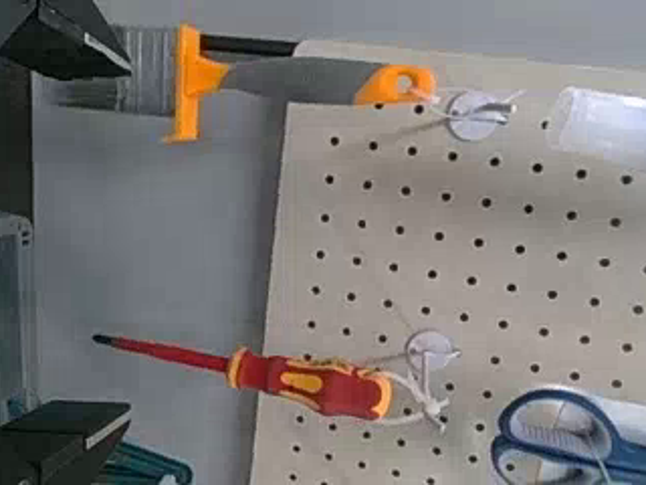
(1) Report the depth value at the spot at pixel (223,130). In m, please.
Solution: 0.378 m.
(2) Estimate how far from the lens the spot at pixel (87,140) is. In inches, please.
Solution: Its depth is about 16.1 in.
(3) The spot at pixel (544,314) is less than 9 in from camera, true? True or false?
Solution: false
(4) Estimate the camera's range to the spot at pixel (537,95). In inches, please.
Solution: Close to 11.6 in.
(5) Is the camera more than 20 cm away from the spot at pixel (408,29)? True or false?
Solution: true
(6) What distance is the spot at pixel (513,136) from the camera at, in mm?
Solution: It's 301 mm away.
